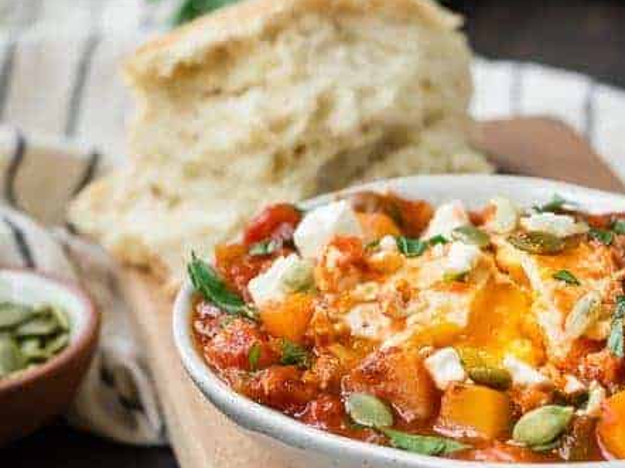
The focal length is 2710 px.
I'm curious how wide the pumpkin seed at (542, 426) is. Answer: Looks like 0.4 in.
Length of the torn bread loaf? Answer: Estimated 4.9 in.
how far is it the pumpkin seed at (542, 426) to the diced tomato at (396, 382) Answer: Roughly 1.5 in.
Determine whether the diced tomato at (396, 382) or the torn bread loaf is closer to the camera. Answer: The diced tomato is nearer the lens.
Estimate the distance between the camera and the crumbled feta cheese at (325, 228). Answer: I'd estimate 26.5 in.
